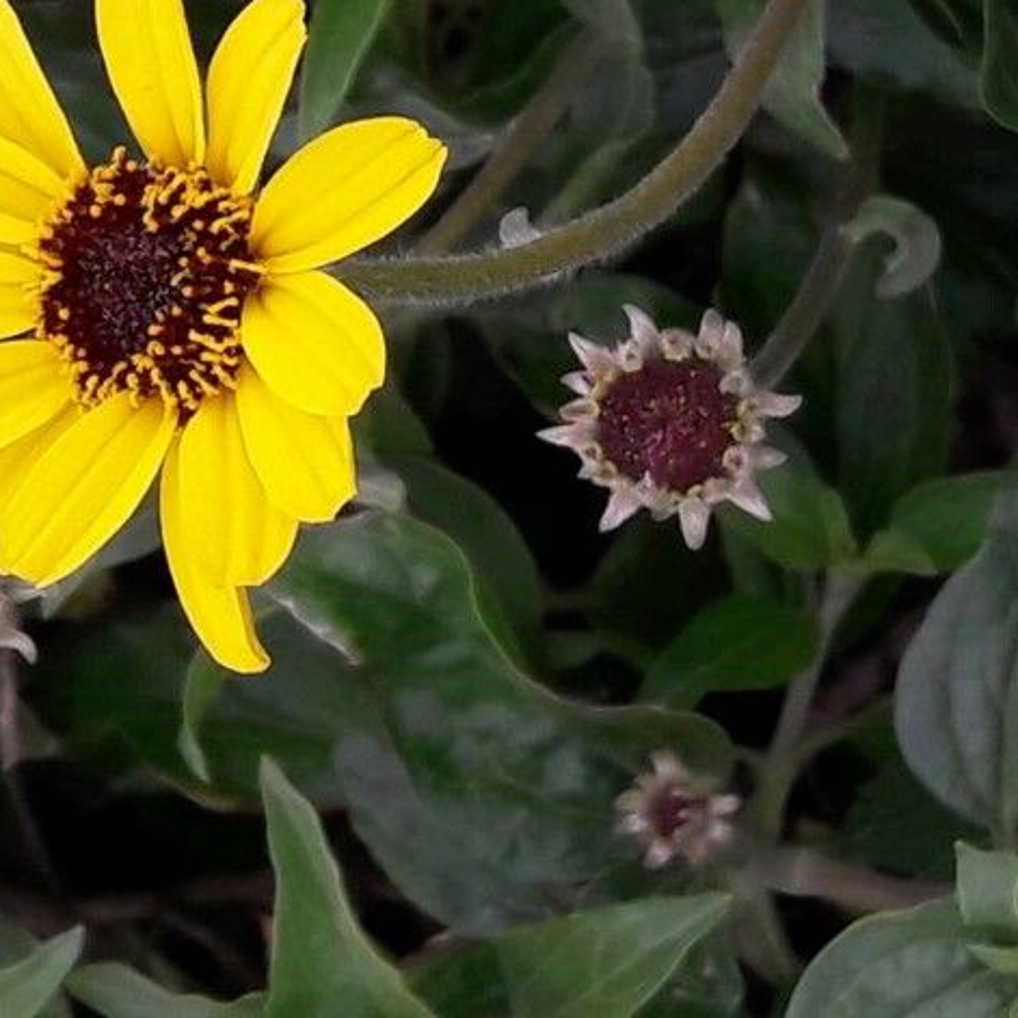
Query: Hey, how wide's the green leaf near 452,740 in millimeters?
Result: 19 mm
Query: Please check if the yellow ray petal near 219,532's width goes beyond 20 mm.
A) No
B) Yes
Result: A
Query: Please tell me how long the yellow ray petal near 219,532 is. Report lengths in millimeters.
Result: 19 mm
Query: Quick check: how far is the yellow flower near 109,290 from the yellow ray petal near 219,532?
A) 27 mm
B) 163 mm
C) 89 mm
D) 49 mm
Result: A
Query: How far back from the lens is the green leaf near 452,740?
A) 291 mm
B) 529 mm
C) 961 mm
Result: A
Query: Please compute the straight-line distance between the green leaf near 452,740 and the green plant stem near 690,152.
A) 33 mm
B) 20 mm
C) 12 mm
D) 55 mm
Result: D
